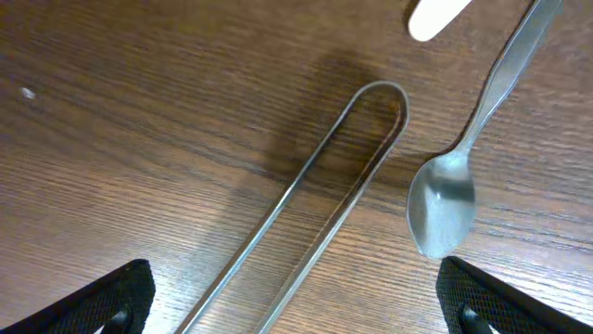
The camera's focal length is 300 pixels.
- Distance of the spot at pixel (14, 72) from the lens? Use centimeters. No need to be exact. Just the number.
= 15
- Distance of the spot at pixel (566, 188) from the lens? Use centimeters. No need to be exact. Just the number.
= 12
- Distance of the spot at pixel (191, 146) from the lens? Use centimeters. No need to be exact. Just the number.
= 14
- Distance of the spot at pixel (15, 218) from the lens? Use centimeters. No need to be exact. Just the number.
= 16
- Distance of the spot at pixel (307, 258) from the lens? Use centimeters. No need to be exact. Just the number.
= 14
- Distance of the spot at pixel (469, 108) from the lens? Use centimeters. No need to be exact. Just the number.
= 12
